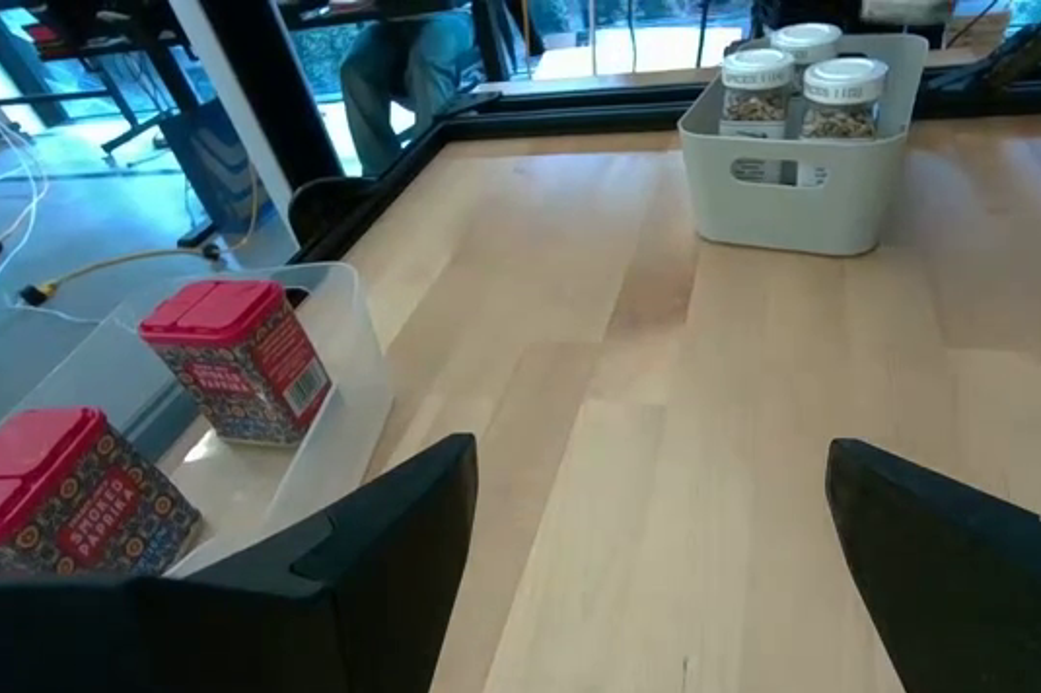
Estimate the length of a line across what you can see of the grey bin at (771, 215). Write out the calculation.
Physical size ≈ 12.8 cm
Edge pixels: (682, 145), (903, 145)
Size in the image = 903 - 682 = 221 px
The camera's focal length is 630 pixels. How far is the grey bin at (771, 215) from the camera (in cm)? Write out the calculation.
Depth = focal length · physical size / size in the image = 630 · 12.8 / 221 = 36.5 cm
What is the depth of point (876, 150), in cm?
35.2
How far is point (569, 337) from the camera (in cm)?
38.9
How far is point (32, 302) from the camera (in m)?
2.565
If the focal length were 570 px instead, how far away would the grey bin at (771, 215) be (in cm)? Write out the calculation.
Depth = focal length · physical size / size in the image = 570 · 12.8 / 221 = 33.0 cm
